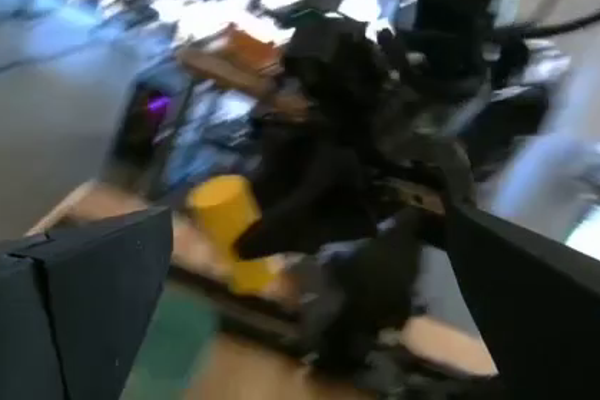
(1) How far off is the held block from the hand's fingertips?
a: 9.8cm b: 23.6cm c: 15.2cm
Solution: c
